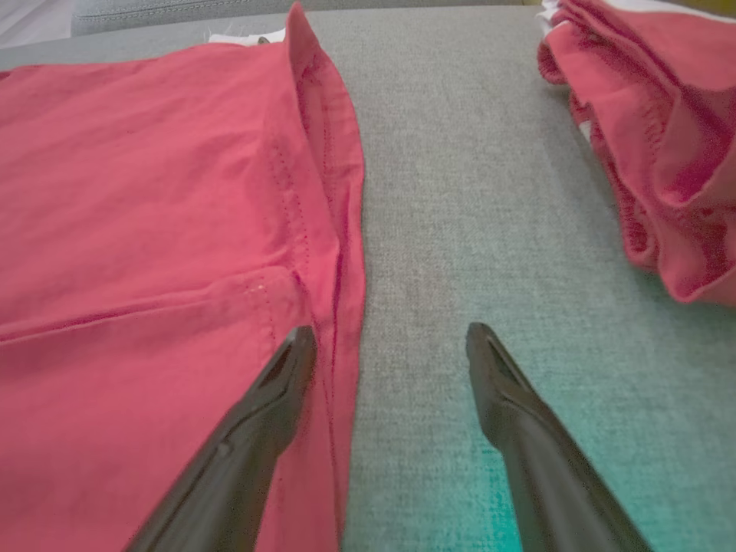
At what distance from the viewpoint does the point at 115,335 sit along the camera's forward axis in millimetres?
115

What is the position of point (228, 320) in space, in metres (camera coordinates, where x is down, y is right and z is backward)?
(0.014, -0.042, -0.115)

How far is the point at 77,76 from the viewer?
0.658 feet

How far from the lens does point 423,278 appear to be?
12.1cm

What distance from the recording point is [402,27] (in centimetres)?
24.3

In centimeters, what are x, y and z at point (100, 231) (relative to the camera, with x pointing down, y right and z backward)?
(-1.6, -9.5, -13.8)

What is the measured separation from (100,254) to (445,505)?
0.442 feet

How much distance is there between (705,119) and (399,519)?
12.3 centimetres

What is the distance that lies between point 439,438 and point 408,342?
0.028 m

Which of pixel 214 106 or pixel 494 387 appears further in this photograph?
pixel 214 106

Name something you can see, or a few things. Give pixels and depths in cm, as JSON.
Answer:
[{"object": "red hem", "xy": [323, 191], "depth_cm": 14.0}]

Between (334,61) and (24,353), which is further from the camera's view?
(334,61)

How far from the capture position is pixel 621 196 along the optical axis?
13.1 centimetres

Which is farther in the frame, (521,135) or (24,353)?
(521,135)

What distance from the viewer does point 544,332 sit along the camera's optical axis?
108 millimetres

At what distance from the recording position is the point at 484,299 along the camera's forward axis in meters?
0.116

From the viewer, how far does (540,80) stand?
0.192 meters

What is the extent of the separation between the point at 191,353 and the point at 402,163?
103mm
